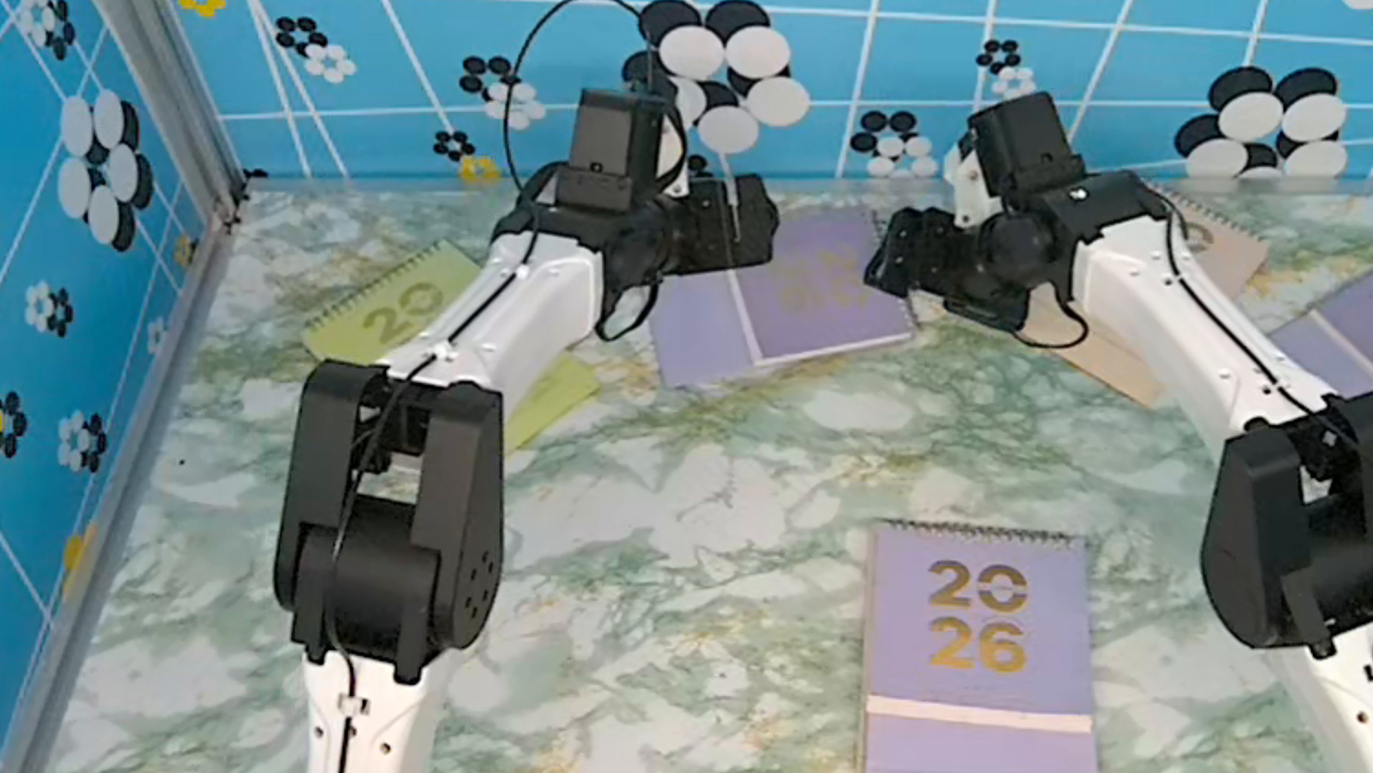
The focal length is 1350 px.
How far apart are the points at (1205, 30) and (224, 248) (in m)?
0.892
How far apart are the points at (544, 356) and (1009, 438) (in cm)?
45.0
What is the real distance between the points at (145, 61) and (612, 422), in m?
0.494
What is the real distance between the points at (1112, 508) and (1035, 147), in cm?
29.2
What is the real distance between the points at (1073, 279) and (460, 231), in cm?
59.5
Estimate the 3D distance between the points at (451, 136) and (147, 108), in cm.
25.3
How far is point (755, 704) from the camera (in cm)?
92.3
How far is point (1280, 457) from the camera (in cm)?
68.1
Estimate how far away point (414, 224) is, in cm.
120.9
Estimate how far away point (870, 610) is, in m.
0.947
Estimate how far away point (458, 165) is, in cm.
126.1
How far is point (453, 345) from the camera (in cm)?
67.3
